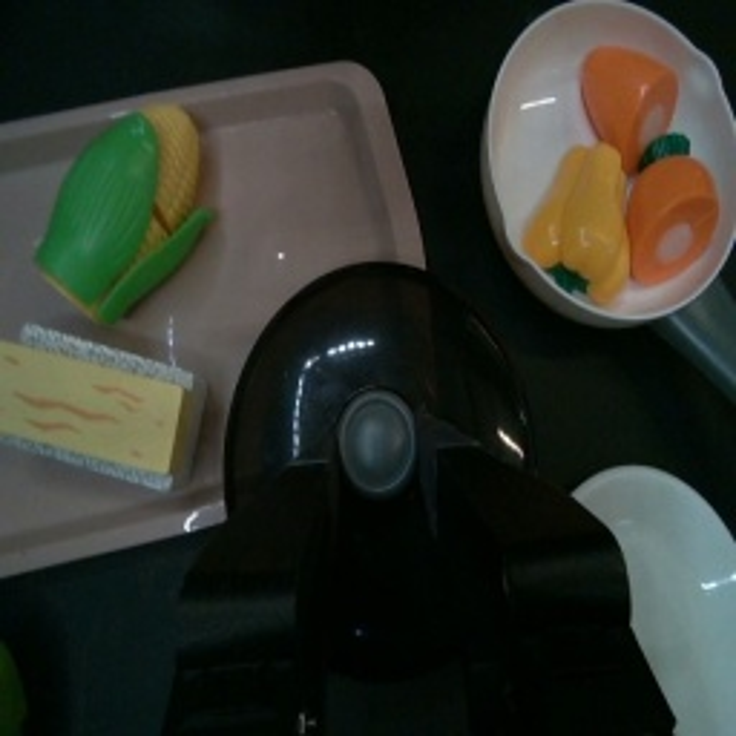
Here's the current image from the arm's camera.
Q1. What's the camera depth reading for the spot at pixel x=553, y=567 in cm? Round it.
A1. 7 cm

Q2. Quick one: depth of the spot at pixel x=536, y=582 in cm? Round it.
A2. 7 cm

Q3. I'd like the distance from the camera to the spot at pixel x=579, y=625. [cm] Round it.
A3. 7 cm

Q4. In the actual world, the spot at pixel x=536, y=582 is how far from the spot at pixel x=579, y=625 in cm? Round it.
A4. 1 cm

